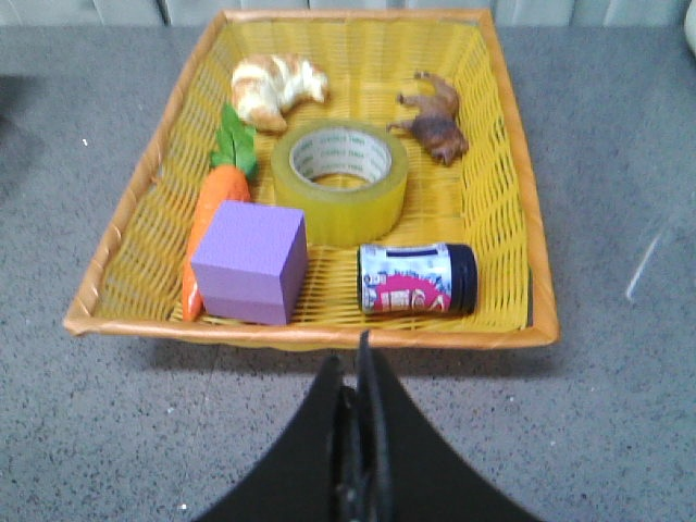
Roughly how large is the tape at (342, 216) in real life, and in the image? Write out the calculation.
True size ≈ 10.0 cm
Opposite edges: (274, 183), (405, 183)
Apparent size = 405 − 274 = 131 px
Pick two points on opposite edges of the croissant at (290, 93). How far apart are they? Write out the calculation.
True size ≈ 9.3 cm
Opposite edges: (232, 93), (326, 93)
Apparent size = 326 − 232 = 94 px
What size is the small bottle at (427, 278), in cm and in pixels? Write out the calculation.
True size ≈ 7.9 cm
Opposite edges: (358, 277), (477, 279)
Apparent size = √((477 − 358)² + (279 − 277)²) = 119 px
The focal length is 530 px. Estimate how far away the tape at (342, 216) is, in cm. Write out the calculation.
Depth = focal length × true size / apparent size = 530 × 10.0 / 131 = 40.5 cm
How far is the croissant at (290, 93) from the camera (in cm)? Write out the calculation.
Depth = focal length × true size / apparent size = 530 × 9.3 / 94 = 52.4 cm
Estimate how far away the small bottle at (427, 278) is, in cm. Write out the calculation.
Depth = focal length × true size / apparent size = 530 × 7.9 / 119 = 35.2 cm
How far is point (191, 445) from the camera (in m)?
0.334
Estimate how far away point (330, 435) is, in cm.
8.1
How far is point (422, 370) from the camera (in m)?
0.362
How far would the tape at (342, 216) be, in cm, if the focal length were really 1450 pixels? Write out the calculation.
Depth = focal length × true size / apparent size = 1450 × 10.0 / 131 = 110.7 cm
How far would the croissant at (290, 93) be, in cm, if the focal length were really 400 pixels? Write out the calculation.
Depth = focal length × true size / apparent size = 400 × 9.3 / 94 = 39.6 cm
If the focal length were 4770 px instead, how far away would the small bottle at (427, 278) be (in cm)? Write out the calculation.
Depth = focal length × true size / apparent size = 4770 × 7.9 / 119 = 316.7 cm
